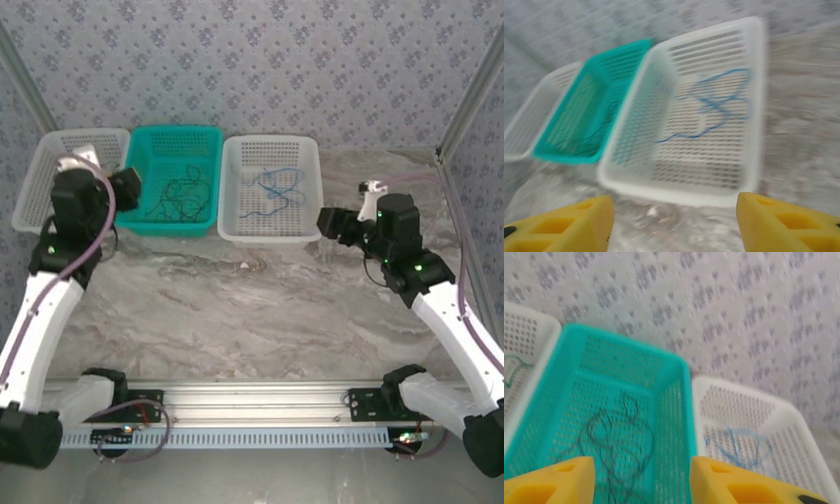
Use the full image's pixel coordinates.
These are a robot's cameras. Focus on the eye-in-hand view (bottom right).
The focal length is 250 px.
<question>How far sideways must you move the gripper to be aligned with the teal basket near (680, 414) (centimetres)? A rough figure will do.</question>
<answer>Right by 7 centimetres</answer>
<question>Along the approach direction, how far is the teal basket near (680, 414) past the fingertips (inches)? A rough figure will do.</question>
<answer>About 12 inches</answer>
